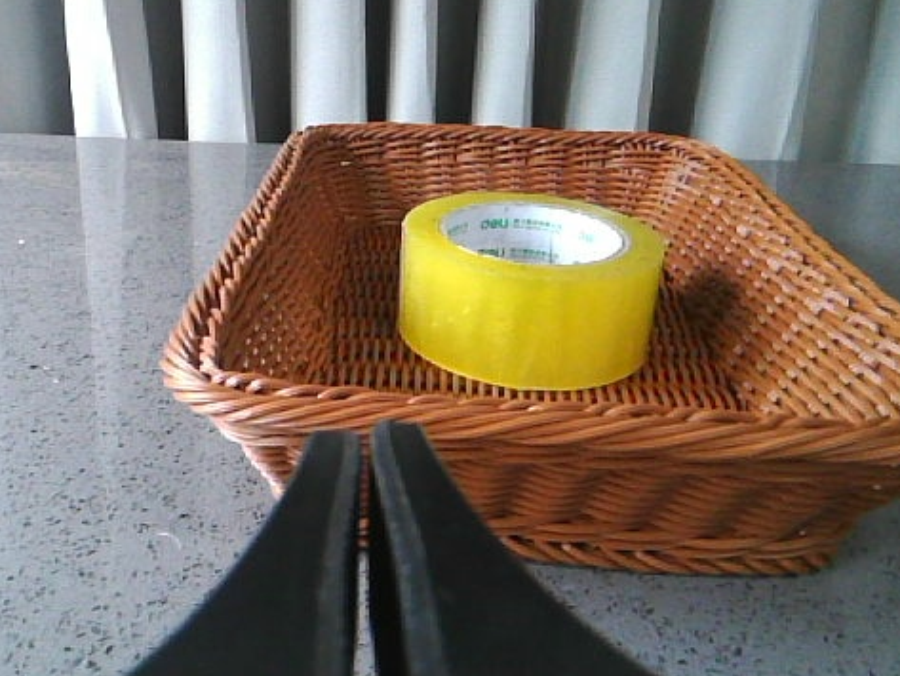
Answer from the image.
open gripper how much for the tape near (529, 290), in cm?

~10.4 centimeters.

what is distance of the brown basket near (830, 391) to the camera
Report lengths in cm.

~32.8 centimeters.

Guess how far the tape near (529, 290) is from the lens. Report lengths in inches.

~14.2 inches.

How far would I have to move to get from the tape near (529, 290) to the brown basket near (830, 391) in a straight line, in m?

~0.110 meters.

